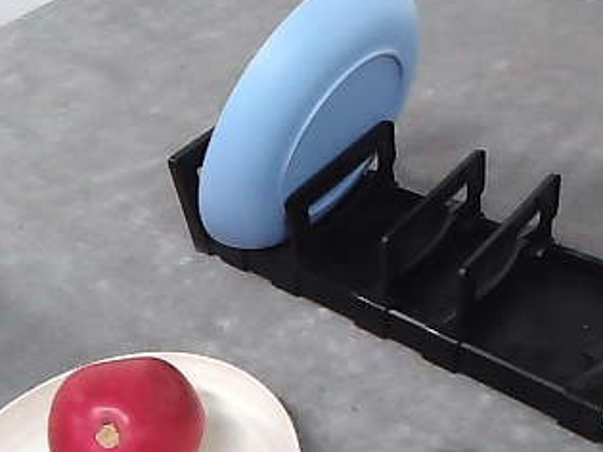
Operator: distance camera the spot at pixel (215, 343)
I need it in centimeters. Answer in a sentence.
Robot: In camera coordinates, the spot at pixel (215, 343) has a depth of 55.5 centimetres.
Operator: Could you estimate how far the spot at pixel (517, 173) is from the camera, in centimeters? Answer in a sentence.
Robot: The camera is separated from the spot at pixel (517, 173) by 64.4 centimetres.
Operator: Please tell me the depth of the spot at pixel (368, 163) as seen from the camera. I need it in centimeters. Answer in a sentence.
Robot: The spot at pixel (368, 163) has a depth from the camera of 59.9 centimetres.
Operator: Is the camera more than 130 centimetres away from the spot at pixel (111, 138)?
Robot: nope
